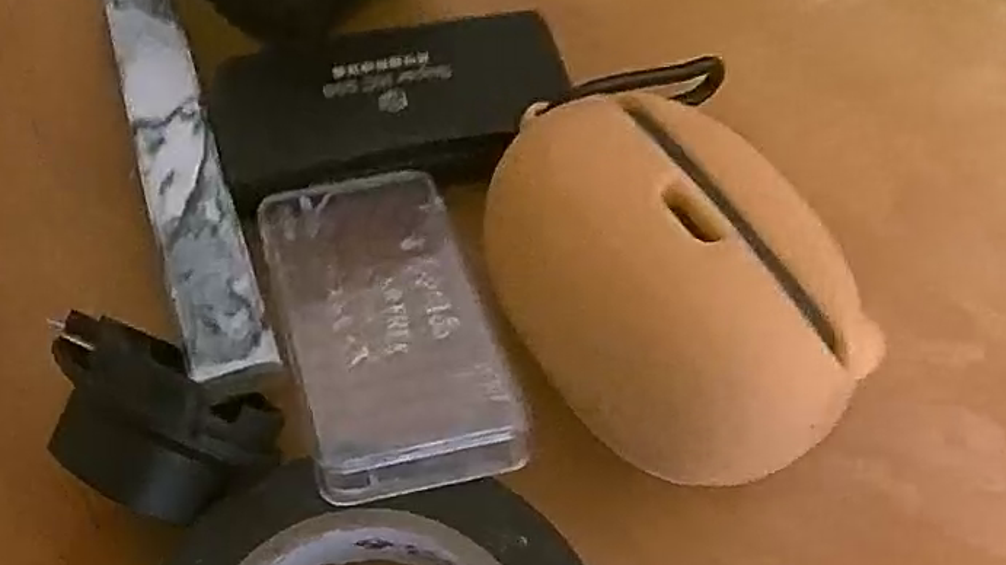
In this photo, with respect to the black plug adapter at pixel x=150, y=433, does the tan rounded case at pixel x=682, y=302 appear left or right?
right
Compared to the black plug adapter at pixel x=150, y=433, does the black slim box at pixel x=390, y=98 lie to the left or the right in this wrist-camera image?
right
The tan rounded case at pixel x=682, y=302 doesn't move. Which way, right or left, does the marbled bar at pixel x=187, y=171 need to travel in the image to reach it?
right
